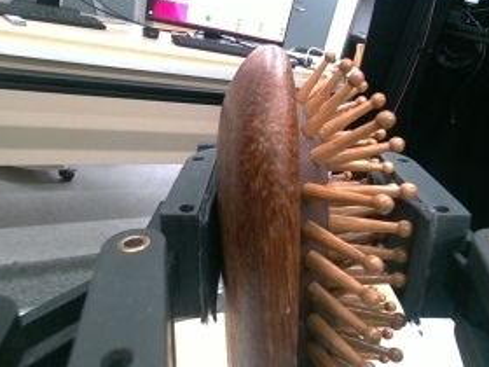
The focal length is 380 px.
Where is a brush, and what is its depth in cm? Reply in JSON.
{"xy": [259, 210], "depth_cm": 7.4}
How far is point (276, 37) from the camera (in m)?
1.72
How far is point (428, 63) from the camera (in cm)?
130.6
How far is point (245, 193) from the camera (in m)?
0.08
